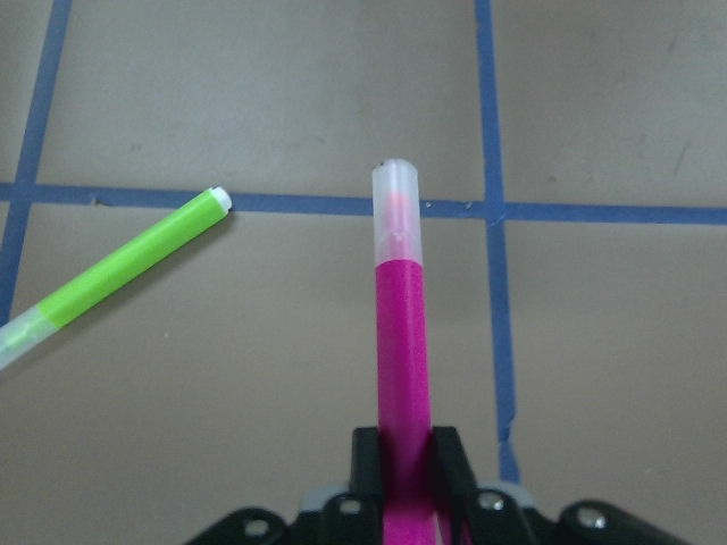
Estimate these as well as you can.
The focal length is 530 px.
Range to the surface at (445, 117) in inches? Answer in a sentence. It's roughly 11.5 inches from the lens.
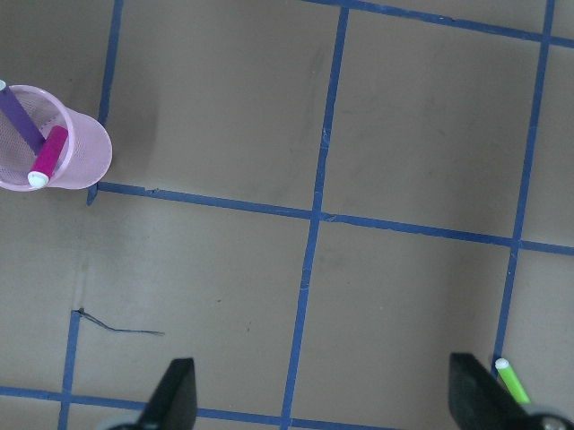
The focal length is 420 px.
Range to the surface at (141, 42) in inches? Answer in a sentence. It's roughly 17.8 inches from the lens.
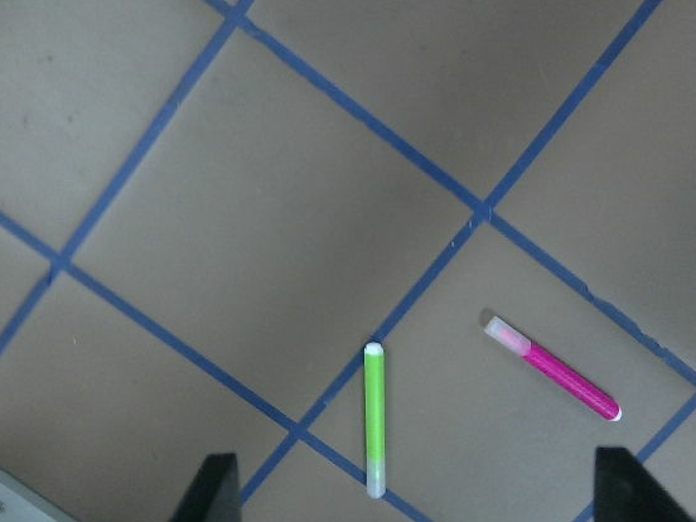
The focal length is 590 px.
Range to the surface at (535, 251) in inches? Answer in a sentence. It's roughly 18.0 inches from the lens.
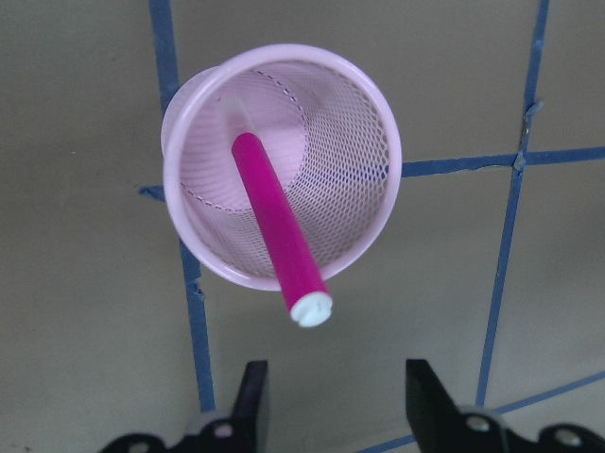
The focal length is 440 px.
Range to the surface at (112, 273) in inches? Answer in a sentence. It's roughly 9.8 inches from the lens.
